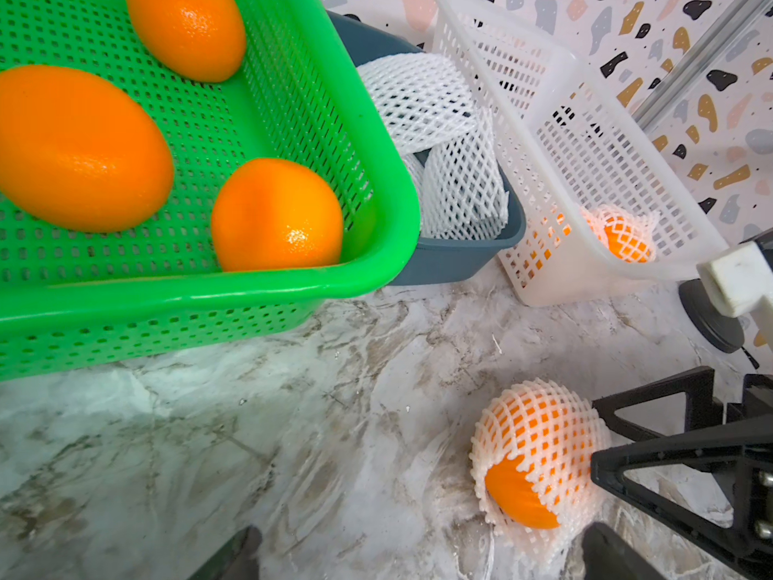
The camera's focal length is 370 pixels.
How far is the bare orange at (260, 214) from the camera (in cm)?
19.7
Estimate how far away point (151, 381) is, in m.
0.189
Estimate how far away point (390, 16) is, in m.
0.467
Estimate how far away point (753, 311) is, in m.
0.184
